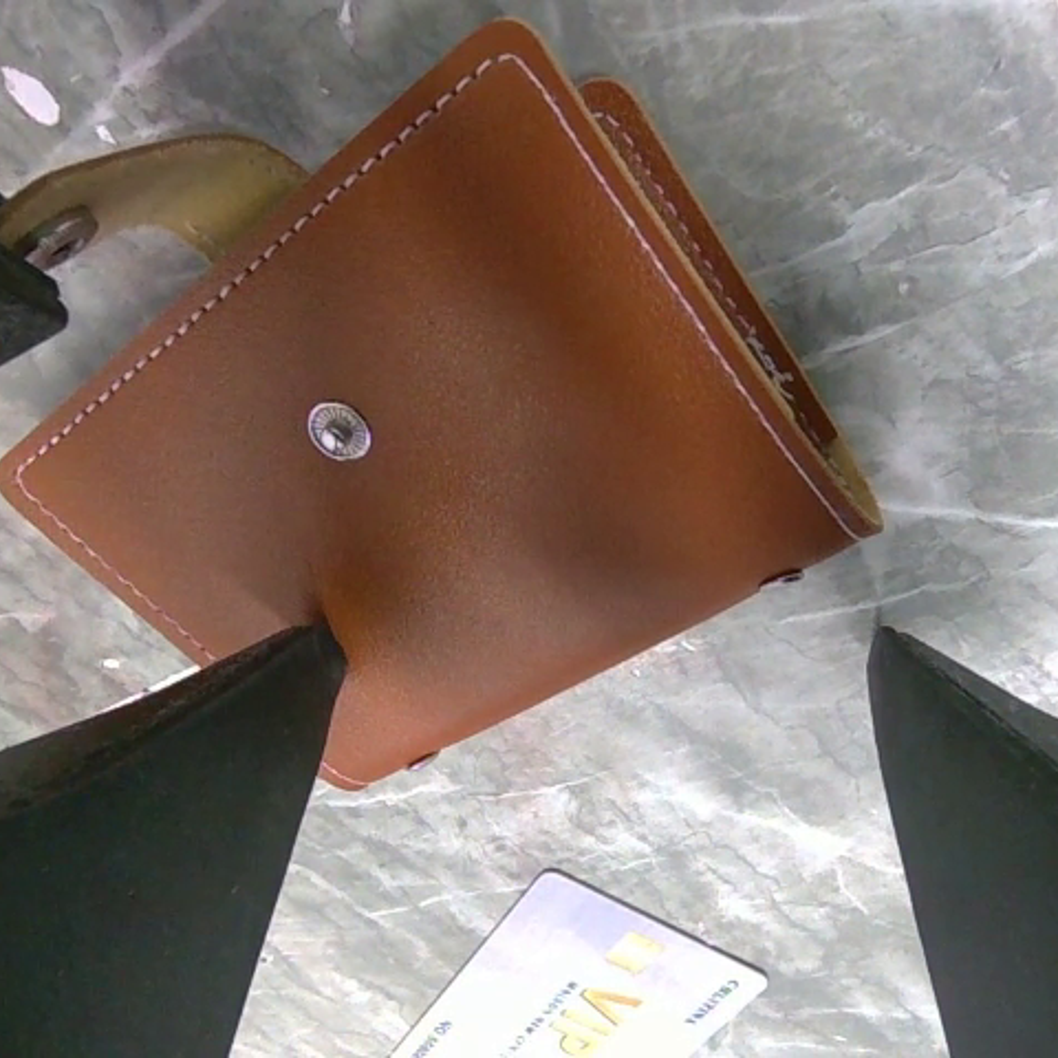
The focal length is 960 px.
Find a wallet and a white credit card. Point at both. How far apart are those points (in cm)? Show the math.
Wallet: pixel (459, 439), depth: about 12.7 cm
White credit card: pixel (587, 981), depth: about 20.3 cm
Difference in the image plane: about 10.9 cm
Depth difference = 20.3 - 12.7 = 7.6 cm
Straight-line distance = sqrt(difference in the image plane^2 + depth difference^2) = sqrt(10.9^2 + 7.6^2) = 13.3 cm
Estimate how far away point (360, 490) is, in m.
0.133
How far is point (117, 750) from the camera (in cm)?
9.2
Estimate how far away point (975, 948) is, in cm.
10.2
